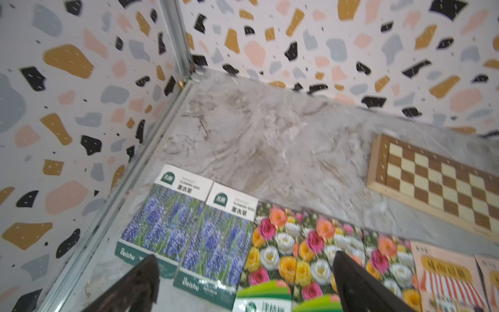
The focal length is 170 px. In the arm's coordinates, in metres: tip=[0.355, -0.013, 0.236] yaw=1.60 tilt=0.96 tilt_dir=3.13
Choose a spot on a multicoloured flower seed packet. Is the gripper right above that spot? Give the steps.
Multicoloured flower seed packet: pixel (390, 264)
Going straight down, the gripper lands at: (238, 261)
Gap right in the image ~ 0.259 m
Gap up in the image ~ -0.006 m
Image right, in the arm's axes = (cos(yaw), sin(yaw)) = (cos(1.60), sin(1.60)) = (-0.029, 1.000)
Image up, in the arm's axes = (-sin(yaw), cos(yaw)) = (-1.000, -0.029)
Move = gap right * image right + gap up * image up = 0.259 * (-0.029, 1.000) + (-0.006) * (-1.000, -0.029) = (-0.002, 0.259) m
Target = tip + move = (0.355, -0.013) + (-0.002, 0.259) = (0.353, 0.246) m
Length of the move = sqrt((-0.002)**2 + 0.259**2) = 0.259 m
Lined up (within 0.02 m)? 0.259 >= 0.02, so no
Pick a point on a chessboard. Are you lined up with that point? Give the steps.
Chessboard: pixel (444, 187)
Going straight down, the gripper lands at: (238, 261)
Gap right in the image ~ 0.391 m
Gap up in the image ~ 0.115 m
Image right, in the arm's axes = (cos(yaw), sin(yaw)) = (cos(1.60), sin(1.60)) = (-0.029, 1.000)
Image up, in the arm's axes = (-sin(yaw), cos(yaw)) = (-1.000, -0.029)
Move = gap right * image right + gap up * image up = 0.391 * (-0.029, 1.000) + 0.115 * (-1.000, -0.029) = (-0.126, 0.388) m
Target = tip + move = (0.355, -0.013) + (-0.126, 0.388) = (0.229, 0.375) m
Length of the move = sqrt((-0.126)**2 + 0.388**2) = 0.408 m
Lined up (within 0.02 m)? 0.408 >= 0.02, so no
